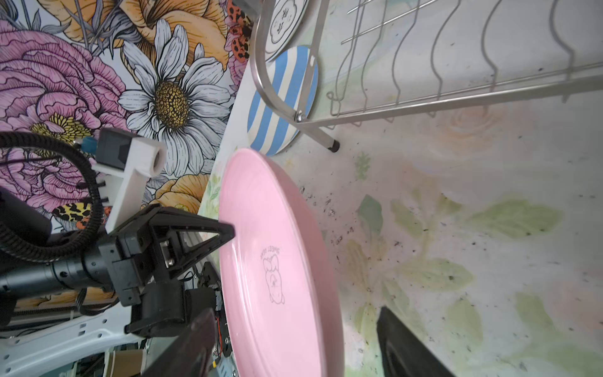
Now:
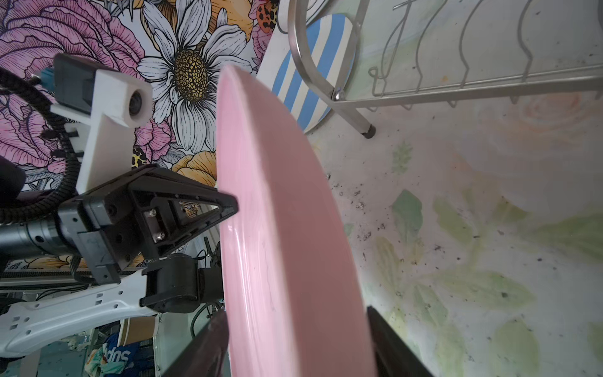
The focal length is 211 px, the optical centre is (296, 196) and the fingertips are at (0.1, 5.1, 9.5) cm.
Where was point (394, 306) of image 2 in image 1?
[366, 302]
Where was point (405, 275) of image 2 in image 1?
[373, 271]
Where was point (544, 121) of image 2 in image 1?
[465, 129]
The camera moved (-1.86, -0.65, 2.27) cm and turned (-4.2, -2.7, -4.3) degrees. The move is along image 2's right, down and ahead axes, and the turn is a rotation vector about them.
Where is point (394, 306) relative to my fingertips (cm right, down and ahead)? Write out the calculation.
In image 1: (366, 302)
Lens distortion: small
Without the rotation = (366, 302) rotated by (4.2, 2.7, 4.3) degrees = (367, 290)
Parallax in x = 367 - 394 = -27 px
Pixels from centre = 367 - 296 = 71 px
Depth = (focal length * move right - pixels from centre * move ahead) / parallax = (211 * (-1.86) - 71 * 2.27) / (-27) = (-392.46 - 161.17) / (-27) = -553.63 / (-27) = 20.5 cm
Right of the camera ≈ 9.6 cm
Down from the camera ≈ 9.9 cm
From the fingertips = (right, down, depth) - fingertips = (9.6, 9.9, 20.5) - (0.1, 5.1, 9.5) = (9.5, 4.8, 11.0) cm
Between the fingers? no
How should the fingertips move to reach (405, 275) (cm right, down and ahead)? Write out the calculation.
In image 1: (373, 271)
Lens distortion: small
Without the rotation = (373, 271) rotated by (4.2, 2.7, 4.3) degrees = (377, 261)
Parallax in x = 377 - 405 = -28 px
Pixels from centre = 377 - 296 = 81 px
Depth = (focal length * move right - pixels from centre * move ahead) / parallax = (211 * (-1.86) - 81 * 2.27) / (-28) = (-392.46 - 183.87) / (-28) = -576.33 / (-28) = 20.6 cm
Right of the camera ≈ 10.7 cm
Down from the camera ≈ 7.1 cm
From the fingertips = (right, down, depth) - fingertips = (10.7, 7.1, 20.6) - (0.1, 5.1, 9.5) = (10.6, 2.0, 11.1) cm
Between the fingers? no
